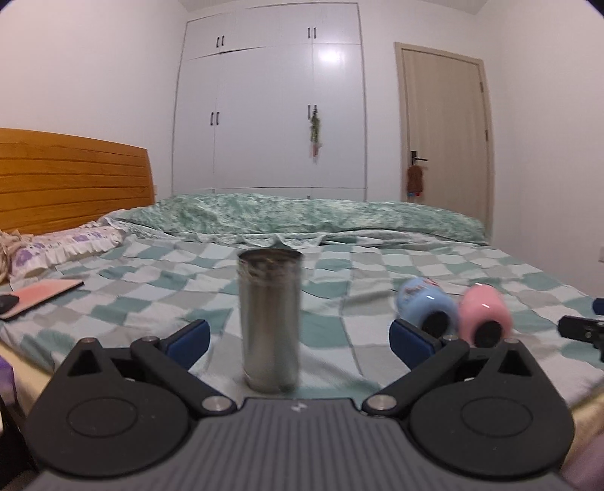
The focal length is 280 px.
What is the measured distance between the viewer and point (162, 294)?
0.557 metres

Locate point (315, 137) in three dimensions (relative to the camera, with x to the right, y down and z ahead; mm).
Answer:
(128, -956, 2228)

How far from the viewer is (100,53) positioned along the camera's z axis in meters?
1.171

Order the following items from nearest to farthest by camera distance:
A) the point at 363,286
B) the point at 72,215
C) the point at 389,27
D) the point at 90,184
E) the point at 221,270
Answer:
1. the point at 363,286
2. the point at 221,270
3. the point at 72,215
4. the point at 90,184
5. the point at 389,27

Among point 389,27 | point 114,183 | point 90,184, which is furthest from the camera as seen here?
point 389,27

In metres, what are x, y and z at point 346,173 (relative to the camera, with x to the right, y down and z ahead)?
(0.382, -0.654, 2.273)

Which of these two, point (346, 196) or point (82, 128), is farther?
point (346, 196)

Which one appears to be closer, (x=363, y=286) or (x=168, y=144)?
(x=363, y=286)

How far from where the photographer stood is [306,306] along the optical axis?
50.8cm

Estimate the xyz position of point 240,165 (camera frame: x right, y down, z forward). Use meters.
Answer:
(-0.524, -0.753, 2.346)

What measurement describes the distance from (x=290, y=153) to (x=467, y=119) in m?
1.681

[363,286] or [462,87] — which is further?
[462,87]

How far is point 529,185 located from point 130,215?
2.723 m

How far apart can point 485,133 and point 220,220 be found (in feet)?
8.052

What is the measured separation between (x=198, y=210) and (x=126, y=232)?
0.364 m

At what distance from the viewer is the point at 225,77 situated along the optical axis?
7.194 ft

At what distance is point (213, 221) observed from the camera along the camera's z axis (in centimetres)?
122.0

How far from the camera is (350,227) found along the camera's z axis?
112.6cm

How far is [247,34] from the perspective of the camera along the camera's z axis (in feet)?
6.819

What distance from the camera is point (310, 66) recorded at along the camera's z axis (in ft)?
6.917

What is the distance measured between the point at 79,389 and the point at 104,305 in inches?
20.92

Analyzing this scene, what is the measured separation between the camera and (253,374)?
27.7cm

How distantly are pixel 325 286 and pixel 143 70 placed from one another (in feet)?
7.662
